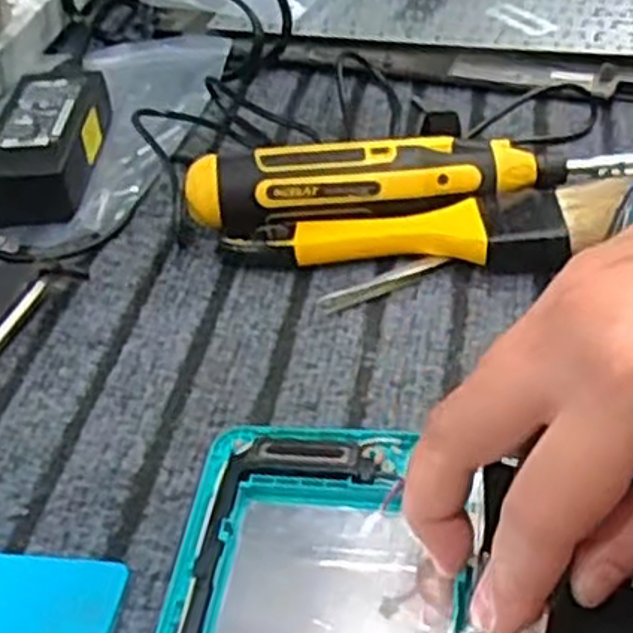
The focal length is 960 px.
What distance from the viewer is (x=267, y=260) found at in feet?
1.43

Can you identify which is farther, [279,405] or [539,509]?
[279,405]

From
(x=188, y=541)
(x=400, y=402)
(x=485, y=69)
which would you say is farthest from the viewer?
(x=485, y=69)

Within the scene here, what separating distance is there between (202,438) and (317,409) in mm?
44

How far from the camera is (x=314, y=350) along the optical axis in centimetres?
39.8

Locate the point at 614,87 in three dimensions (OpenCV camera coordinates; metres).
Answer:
(0.170, -0.131, 0.536)

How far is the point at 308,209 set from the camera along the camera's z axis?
443 millimetres

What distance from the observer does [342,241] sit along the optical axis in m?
0.43

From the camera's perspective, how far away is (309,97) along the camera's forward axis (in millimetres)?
566

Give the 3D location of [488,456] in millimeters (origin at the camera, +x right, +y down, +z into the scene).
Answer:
(50, 40, 278)

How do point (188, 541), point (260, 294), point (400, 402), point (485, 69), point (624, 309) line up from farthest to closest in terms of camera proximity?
1. point (485, 69)
2. point (260, 294)
3. point (400, 402)
4. point (188, 541)
5. point (624, 309)

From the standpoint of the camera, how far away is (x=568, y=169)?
45.6cm

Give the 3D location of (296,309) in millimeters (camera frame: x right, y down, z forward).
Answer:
(-8, -3, 418)

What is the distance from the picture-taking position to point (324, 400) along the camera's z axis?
1.231ft

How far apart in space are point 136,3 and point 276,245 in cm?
32.0

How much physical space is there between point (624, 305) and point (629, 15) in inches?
15.94

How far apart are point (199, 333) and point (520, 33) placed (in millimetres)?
302

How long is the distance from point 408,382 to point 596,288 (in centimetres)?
13.4

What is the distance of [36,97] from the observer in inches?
20.60

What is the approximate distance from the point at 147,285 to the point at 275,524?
0.502ft

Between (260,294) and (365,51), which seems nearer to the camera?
(260,294)

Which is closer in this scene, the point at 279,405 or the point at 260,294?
the point at 279,405

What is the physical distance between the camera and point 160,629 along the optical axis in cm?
30.6
